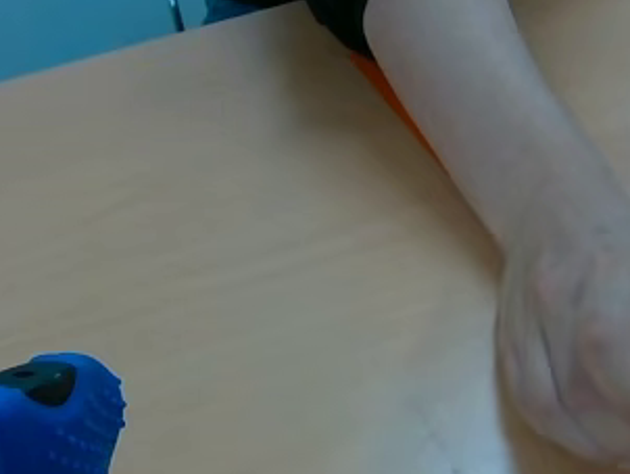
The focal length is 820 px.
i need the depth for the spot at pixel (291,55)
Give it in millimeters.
585
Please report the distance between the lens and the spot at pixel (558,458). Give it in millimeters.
319
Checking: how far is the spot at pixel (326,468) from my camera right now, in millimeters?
329
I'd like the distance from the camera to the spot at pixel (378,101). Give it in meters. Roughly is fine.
0.53
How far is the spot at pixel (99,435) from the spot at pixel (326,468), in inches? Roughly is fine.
9
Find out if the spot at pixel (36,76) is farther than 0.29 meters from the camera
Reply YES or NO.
YES
